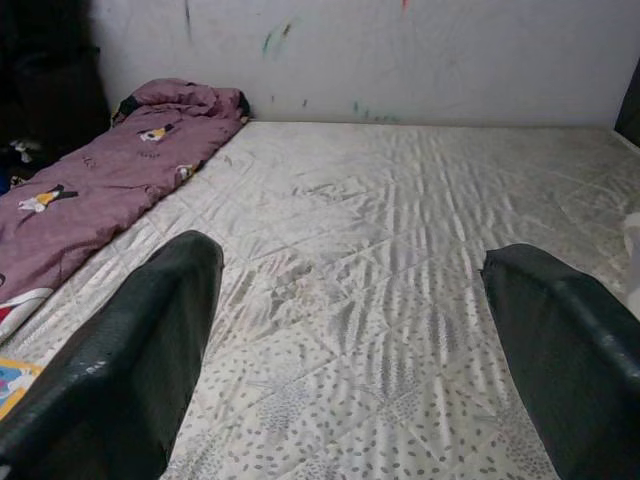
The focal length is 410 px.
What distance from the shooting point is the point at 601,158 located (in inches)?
42.54

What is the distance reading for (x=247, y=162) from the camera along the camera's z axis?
1.14 m

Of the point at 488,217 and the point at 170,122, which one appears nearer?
the point at 488,217

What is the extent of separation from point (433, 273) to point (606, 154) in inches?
29.50

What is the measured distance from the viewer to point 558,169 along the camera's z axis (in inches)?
40.79

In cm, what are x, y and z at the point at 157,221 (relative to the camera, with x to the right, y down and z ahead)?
(-35.9, -3.3, 90.0)

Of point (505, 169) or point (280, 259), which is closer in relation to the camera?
point (280, 259)

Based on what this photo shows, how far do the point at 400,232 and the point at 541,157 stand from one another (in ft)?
1.84

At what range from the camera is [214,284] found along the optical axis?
9.5cm

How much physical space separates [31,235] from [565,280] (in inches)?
38.85

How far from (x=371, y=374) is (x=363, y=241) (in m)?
0.31

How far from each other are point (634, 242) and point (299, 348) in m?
0.57

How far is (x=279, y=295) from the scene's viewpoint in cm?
68.1

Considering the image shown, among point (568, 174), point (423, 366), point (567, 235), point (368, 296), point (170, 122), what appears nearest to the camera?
point (423, 366)

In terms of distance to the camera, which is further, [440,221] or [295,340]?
[440,221]

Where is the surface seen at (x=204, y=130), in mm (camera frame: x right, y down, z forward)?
(-363, -335, 1283)

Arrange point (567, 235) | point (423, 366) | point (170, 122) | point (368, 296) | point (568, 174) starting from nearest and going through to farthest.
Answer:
point (423, 366) < point (368, 296) < point (567, 235) < point (568, 174) < point (170, 122)

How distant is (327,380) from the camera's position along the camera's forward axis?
53.9 cm

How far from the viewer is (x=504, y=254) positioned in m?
0.10

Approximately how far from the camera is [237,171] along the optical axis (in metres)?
1.09

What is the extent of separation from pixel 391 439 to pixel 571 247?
1.772 feet

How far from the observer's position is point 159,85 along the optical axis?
1.41 m

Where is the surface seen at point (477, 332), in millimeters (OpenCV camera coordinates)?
(234, 142, 601)
